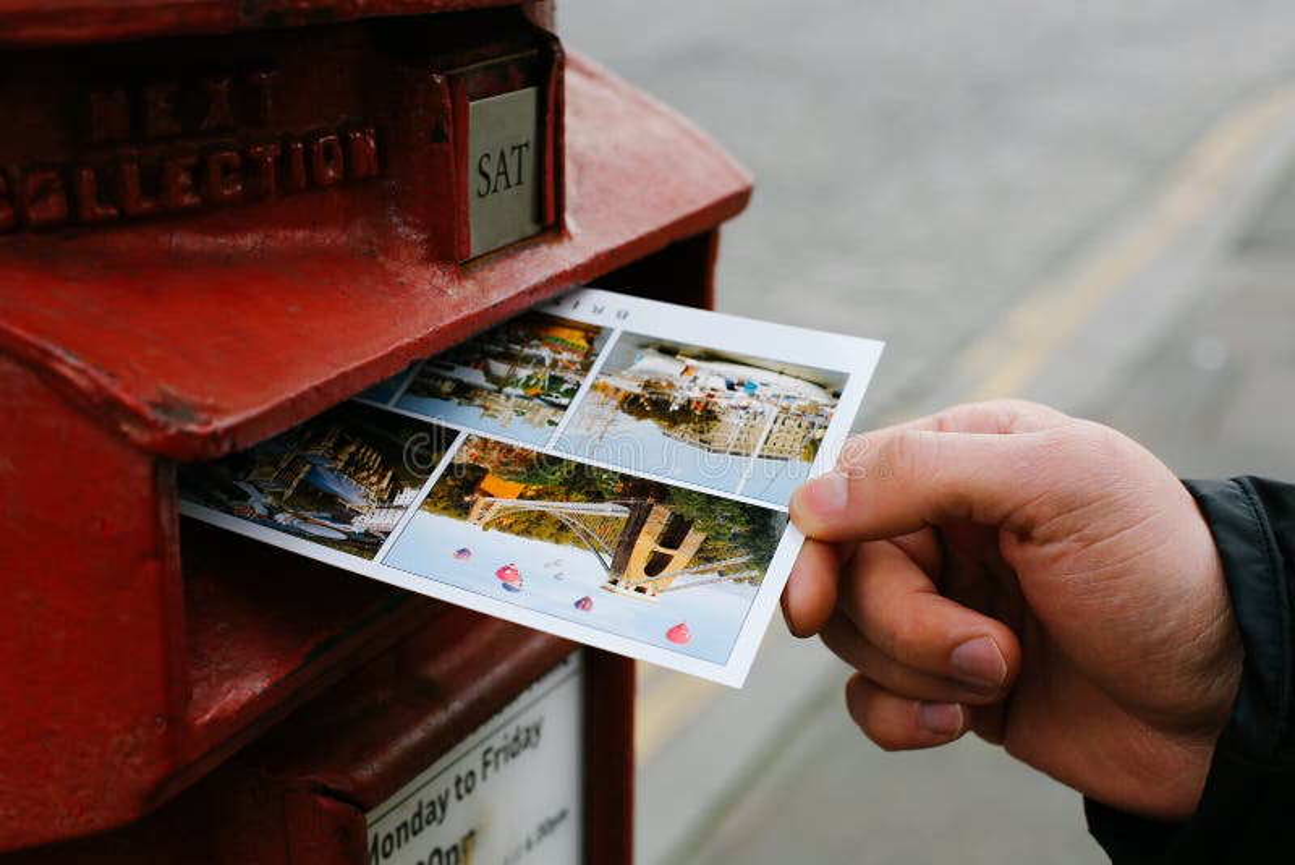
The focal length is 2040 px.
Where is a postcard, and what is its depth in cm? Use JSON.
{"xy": [568, 473], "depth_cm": 41.1}
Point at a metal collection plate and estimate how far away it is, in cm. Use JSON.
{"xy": [504, 169], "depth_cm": 40.2}
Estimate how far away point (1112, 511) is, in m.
0.43
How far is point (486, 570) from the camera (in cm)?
39.0
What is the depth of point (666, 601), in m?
0.39
